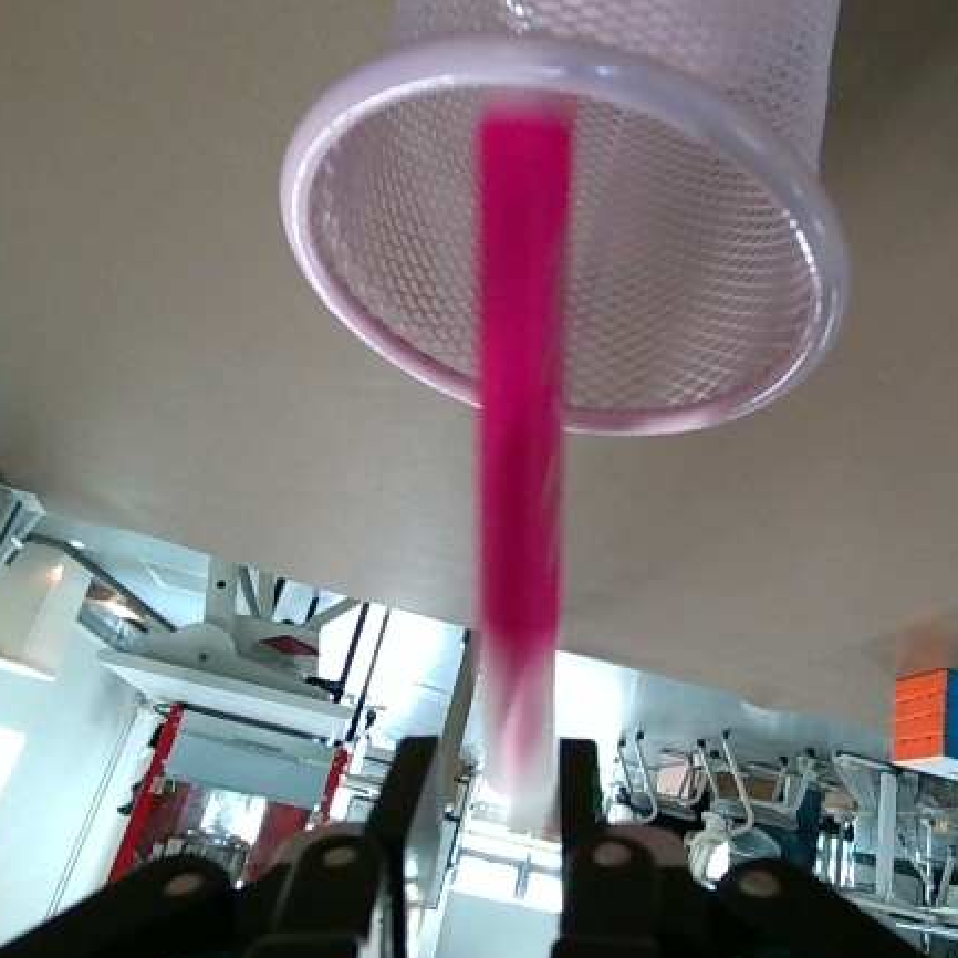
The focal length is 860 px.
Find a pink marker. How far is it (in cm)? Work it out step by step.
Location: (521, 432)
Opposite edges: (479, 460), (561, 463)
Size in the image = √((561 − 479)² + (463 − 460)²) = 82 px
Real size ≈ 1.3 cm
Distance = focal length × real size ÷ size in the image = 860 × 1.3 ÷ 82 = 13.6 cm
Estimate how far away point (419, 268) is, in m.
0.151
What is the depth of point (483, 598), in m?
0.146
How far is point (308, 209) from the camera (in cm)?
12.5
